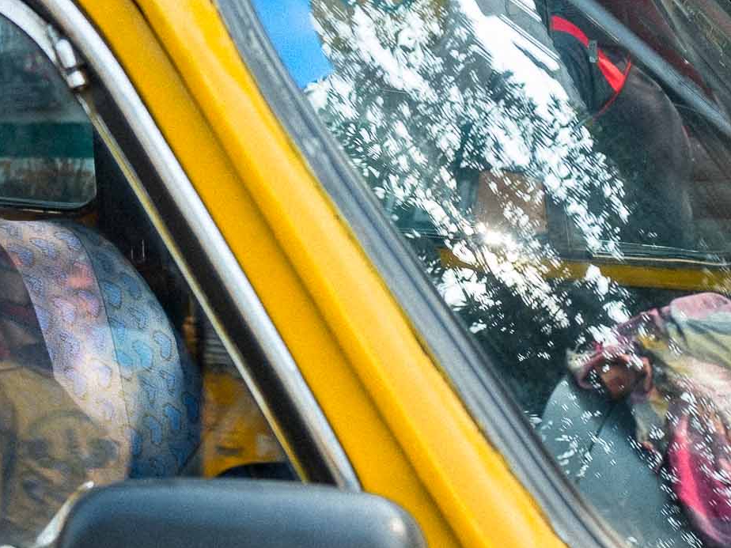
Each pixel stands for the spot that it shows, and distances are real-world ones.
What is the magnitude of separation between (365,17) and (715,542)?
49 centimetres

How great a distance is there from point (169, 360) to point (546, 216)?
1.10ft

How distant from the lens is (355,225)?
3.78ft

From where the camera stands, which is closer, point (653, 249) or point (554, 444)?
point (554, 444)

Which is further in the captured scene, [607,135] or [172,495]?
[607,135]

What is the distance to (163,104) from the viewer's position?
3.80 feet

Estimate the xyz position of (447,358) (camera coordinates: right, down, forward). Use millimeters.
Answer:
(56, 58, 1146)

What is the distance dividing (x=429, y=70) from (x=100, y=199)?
0.29 meters

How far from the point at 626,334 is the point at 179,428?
366 mm

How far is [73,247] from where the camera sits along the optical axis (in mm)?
1330

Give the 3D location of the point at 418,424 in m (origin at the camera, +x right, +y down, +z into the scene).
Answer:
(0.03, 0.10, 1.10)

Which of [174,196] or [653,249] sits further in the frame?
[653,249]

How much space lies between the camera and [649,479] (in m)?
1.27

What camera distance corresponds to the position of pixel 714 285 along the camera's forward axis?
4.83ft

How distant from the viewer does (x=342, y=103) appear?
1245 millimetres

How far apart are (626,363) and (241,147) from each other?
15.3 inches

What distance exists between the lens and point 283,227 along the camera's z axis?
3.69 ft

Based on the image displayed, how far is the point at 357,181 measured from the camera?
118 cm

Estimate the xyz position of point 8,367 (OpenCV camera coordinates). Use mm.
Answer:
(-275, 72, 1281)

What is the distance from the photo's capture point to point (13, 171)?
1314 mm
